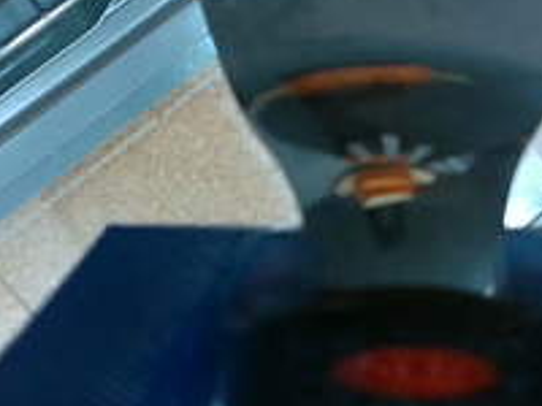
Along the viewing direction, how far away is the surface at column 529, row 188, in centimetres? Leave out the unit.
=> 39.0
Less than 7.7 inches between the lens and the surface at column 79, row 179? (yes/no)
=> no
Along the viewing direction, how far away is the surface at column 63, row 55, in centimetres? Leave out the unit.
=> 29.5
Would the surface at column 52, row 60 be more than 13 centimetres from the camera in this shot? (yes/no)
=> yes
